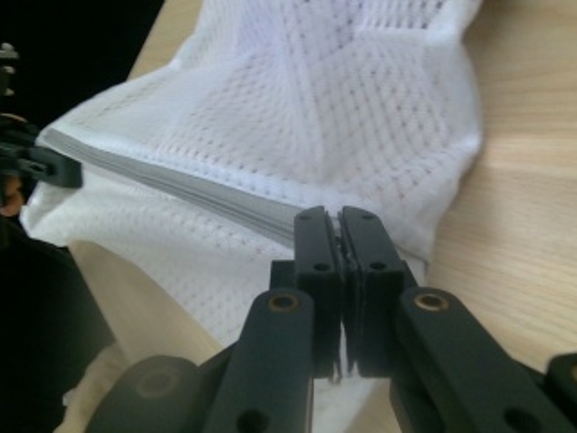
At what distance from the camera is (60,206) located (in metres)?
0.26

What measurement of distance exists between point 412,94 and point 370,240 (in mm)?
96

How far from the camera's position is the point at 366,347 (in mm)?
78

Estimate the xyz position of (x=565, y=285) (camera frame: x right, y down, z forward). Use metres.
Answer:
(0.085, 0.021, 0.117)

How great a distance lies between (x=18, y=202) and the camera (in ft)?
1.01

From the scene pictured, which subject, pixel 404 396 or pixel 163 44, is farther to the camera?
pixel 163 44

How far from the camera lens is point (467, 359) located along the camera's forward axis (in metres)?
0.05

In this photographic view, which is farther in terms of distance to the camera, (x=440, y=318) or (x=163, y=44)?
(x=163, y=44)

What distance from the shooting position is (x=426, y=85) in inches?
6.14

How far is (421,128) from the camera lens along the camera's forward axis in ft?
0.51

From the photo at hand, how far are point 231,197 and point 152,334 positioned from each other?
0.17m

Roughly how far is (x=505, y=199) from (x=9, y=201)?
0.33 m

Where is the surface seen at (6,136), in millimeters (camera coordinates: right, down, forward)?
(-199, -57, 280)

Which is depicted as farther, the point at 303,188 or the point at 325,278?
the point at 303,188

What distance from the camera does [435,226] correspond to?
139 millimetres

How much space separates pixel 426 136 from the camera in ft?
0.50

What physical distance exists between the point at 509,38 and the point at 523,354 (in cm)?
12.2

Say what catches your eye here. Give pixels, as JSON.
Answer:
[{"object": "grey band", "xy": [186, 190]}]
